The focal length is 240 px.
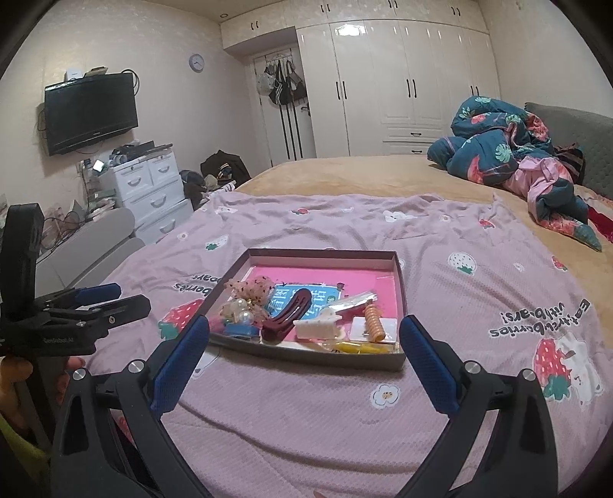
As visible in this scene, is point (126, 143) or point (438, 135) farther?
point (438, 135)

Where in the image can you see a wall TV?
(89,110)

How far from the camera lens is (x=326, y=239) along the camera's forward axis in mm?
537

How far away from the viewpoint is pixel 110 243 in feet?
3.197

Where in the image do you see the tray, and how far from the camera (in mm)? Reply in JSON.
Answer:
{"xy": [322, 253], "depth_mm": 455}

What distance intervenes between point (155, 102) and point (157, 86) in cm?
18.0

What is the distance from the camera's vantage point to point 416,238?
48.9cm

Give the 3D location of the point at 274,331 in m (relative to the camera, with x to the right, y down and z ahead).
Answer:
(-0.040, 0.109, 0.310)

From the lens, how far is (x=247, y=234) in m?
0.610

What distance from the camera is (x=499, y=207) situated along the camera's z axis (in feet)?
1.756

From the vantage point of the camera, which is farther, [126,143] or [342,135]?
[342,135]

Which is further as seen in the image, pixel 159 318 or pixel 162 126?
pixel 162 126

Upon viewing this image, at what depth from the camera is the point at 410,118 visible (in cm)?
211.5

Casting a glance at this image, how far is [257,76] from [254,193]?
288.3cm

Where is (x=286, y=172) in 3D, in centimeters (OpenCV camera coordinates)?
(-10.7, -48.0, 136.3)

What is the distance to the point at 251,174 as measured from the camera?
314.6 cm

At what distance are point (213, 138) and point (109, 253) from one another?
1.853 metres

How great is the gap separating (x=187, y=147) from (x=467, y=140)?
2.310 meters

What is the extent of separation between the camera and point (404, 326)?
10.4cm
